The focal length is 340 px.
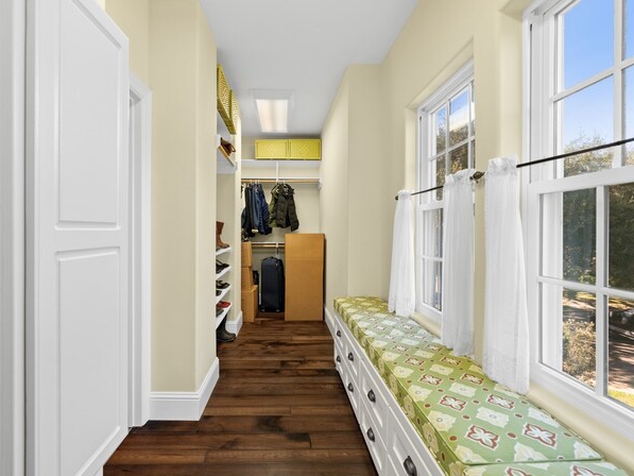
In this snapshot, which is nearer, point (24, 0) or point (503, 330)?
point (24, 0)

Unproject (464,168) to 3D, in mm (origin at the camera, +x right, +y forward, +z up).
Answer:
(803, 1862, 379)

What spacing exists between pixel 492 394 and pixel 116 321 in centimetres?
128

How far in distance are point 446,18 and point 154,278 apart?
7.14 ft

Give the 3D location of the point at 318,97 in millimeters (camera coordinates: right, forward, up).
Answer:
(9, 3618, 1504)

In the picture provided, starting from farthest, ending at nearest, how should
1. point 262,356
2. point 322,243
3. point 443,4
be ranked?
point 322,243
point 262,356
point 443,4

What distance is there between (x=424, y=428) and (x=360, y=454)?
0.89 metres

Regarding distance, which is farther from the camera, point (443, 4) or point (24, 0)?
point (443, 4)

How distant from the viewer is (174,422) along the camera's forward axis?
6.66ft

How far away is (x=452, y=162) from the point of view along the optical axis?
2.00m

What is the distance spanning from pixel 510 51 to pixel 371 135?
1.68 metres

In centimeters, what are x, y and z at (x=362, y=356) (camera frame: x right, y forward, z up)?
(26, 191, -67)

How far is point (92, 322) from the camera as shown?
3.00 feet

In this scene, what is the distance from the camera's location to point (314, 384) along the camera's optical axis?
256 centimetres

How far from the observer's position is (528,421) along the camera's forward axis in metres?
1.05

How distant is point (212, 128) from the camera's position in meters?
2.46

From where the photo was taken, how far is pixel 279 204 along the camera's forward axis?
16.2 ft

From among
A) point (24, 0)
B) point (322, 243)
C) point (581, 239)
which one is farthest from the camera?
point (322, 243)

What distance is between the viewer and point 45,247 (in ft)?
2.40

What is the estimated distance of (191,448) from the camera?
179 cm

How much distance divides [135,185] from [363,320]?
5.31 ft

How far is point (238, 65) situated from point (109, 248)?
96.4 inches

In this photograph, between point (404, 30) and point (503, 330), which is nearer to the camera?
point (503, 330)
